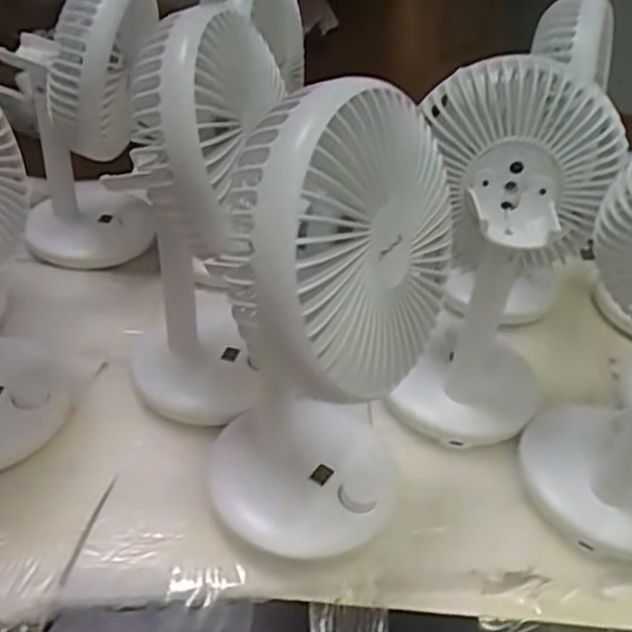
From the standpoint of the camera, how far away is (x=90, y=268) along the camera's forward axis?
1.818 feet

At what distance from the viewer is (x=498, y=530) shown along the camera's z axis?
0.39 m

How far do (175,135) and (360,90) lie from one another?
9.2 centimetres

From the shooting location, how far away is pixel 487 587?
0.36 m

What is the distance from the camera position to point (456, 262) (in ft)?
1.34

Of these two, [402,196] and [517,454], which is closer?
[402,196]

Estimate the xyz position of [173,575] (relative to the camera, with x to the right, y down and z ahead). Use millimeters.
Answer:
(-76, 139, 354)

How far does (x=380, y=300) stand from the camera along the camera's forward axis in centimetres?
26.7

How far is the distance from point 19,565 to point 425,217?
27.6cm

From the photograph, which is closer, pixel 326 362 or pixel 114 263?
pixel 326 362

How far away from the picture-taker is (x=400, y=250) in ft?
0.91

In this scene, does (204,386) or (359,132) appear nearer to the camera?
(359,132)

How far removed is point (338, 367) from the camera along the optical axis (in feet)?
0.82

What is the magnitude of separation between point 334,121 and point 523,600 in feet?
0.92

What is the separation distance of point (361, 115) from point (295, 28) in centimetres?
25.2

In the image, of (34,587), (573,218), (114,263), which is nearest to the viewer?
(34,587)

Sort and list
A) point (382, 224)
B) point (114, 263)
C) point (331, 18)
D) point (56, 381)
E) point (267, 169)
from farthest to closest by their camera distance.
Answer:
point (331, 18)
point (114, 263)
point (56, 381)
point (382, 224)
point (267, 169)

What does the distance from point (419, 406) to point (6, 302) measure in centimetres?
31.5

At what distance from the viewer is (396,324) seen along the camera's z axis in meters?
0.28

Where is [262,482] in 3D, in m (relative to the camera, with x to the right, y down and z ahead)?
(-0.032, 0.098, 0.389)

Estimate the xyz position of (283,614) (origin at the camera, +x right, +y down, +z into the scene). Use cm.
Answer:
(-1.7, 15.7, 34.9)

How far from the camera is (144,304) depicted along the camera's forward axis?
1.709 feet

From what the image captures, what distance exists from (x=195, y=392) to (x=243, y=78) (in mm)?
210
